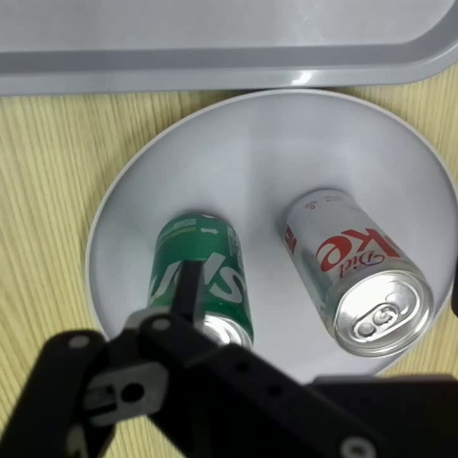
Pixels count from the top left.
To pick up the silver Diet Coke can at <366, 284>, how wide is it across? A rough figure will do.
5cm
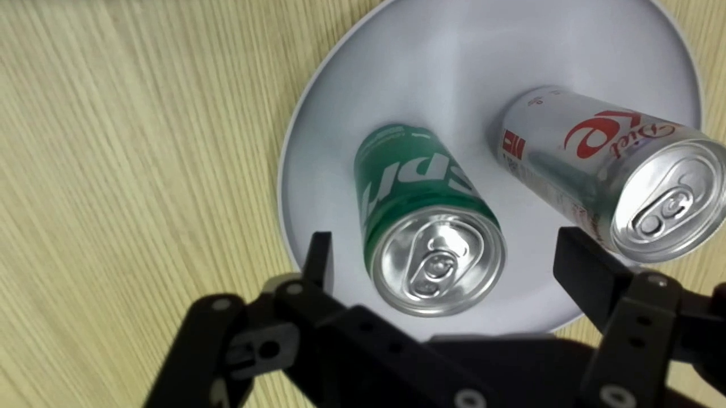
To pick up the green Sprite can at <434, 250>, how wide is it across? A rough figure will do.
5cm
